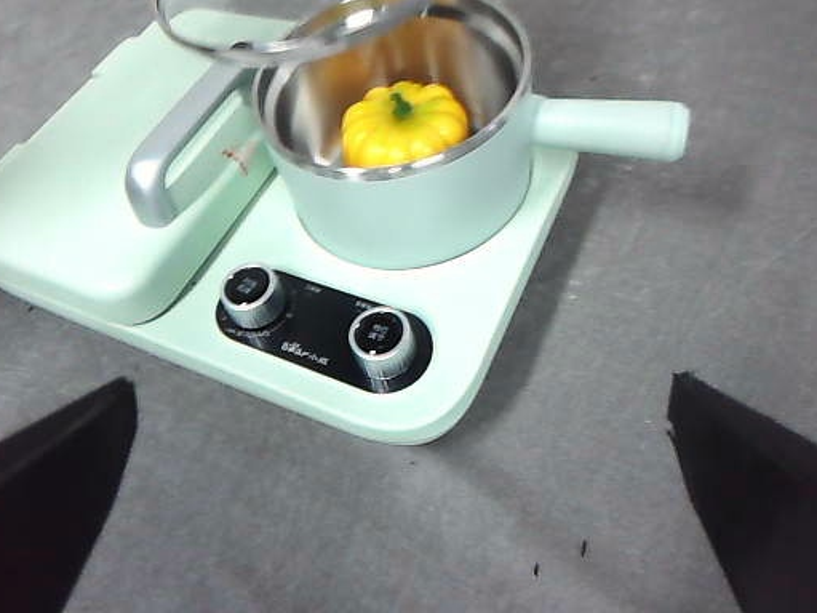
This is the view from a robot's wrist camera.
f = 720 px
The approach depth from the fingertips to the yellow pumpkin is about three hundred thirteen millimetres.
